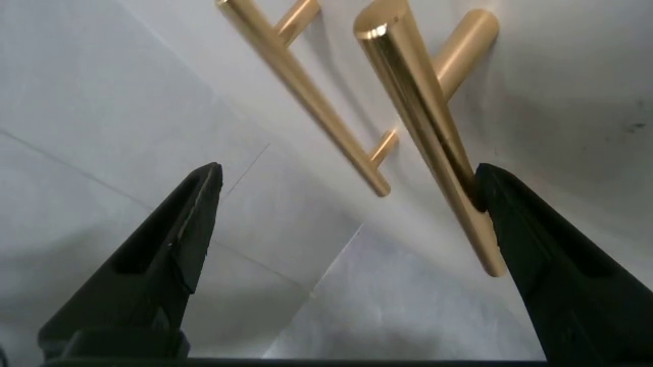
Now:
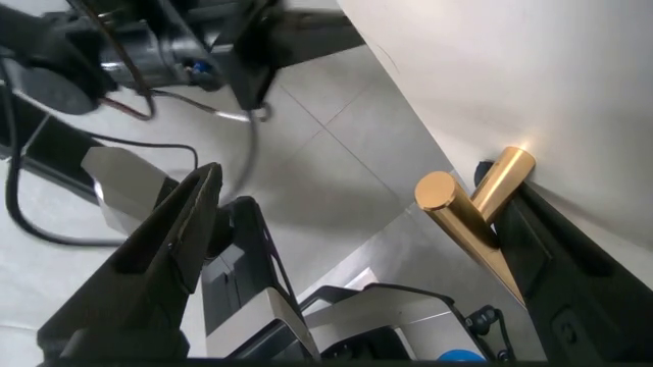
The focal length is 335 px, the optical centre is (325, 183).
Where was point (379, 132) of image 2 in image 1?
[261, 224]
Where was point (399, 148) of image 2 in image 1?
[287, 236]
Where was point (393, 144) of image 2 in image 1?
[280, 233]
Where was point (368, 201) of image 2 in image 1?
[268, 297]
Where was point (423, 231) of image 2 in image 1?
[332, 316]
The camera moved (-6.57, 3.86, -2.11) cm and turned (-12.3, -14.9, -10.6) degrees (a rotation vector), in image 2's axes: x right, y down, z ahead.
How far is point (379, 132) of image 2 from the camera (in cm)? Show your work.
In image 1: (261, 224)
Lens distortion: small
With the camera's turn undone = (261, 224) rotated by (12.3, 14.9, 10.6) degrees = (349, 147)
Disparity in x = 349 - 379 = -30 px
Pixels from centre = 349 - 325 = 24 px
Depth = (focal length × move right - pixels from centre × move ahead) / disparity = (335 × (-6.57) - 24 × (-2.11)) / (-30) = (-2200.95 - (-50.64)) / (-30) = -2150.31 / (-30) = 71.7 cm
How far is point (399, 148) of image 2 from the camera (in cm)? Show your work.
In image 1: (287, 236)
Lens distortion: small
With the camera's turn undone = (287, 236) rotated by (12.3, 14.9, 10.6) degrees = (372, 164)
Disparity in x = 372 - 399 = -27 px
Pixels from centre = 372 - 325 = 47 px
Depth = (focal length × move right - pixels from centre × move ahead) / disparity = (335 × (-6.57) - 47 × (-2.11)) / (-27) = (-2200.95 - (-99.17)) / (-27) = -2101.78 / (-27) = 77.8 cm
